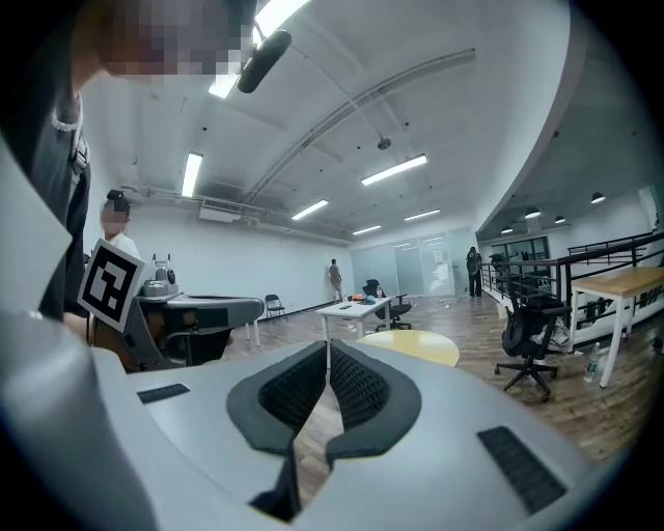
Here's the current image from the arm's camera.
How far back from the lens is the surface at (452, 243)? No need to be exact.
About 4.8 m
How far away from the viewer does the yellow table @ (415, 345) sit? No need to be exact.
About 0.8 m
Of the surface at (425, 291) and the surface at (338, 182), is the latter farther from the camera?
No
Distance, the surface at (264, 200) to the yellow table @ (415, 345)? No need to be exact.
About 4.9 m
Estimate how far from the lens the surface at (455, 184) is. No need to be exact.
About 4.0 m
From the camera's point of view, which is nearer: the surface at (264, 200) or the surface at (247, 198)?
The surface at (247, 198)
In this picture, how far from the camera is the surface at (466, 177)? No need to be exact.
About 3.6 m
